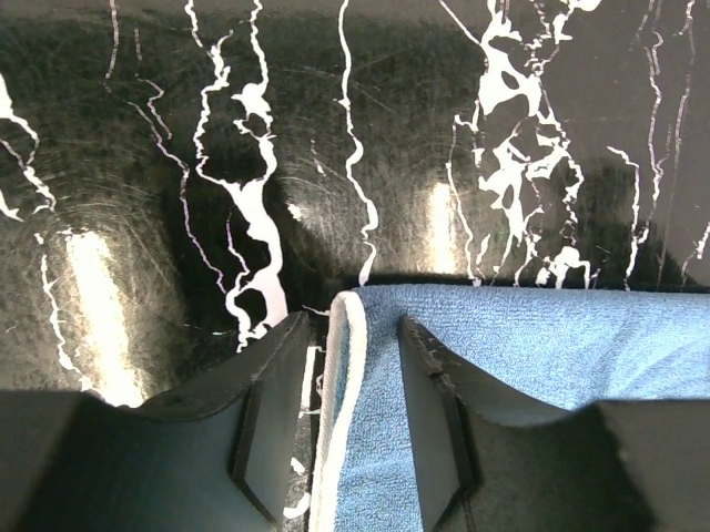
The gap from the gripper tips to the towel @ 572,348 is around 10 centimetres.
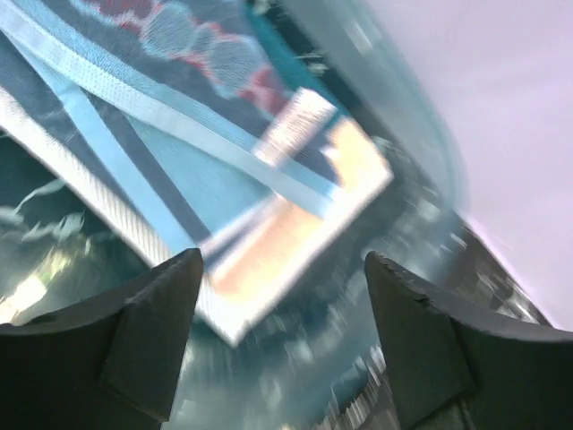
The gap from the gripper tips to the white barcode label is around 10 centimetres.
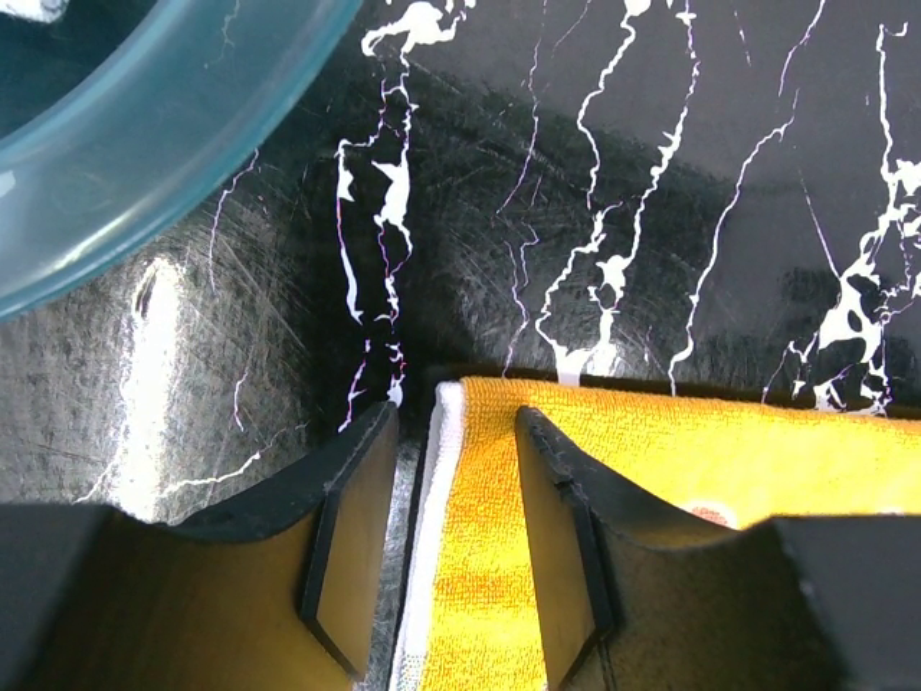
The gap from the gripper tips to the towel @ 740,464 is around 9 centimetres.
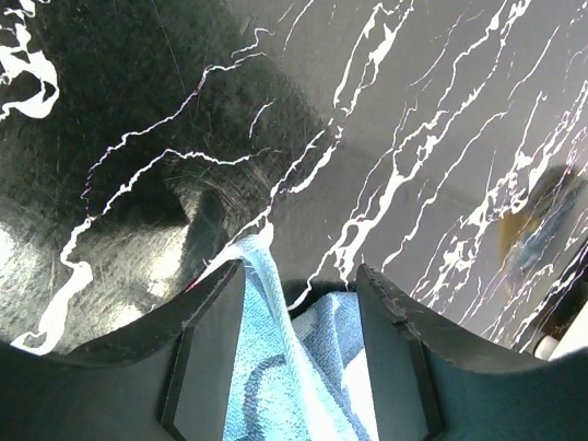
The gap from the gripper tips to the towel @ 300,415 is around 8 centimetres.
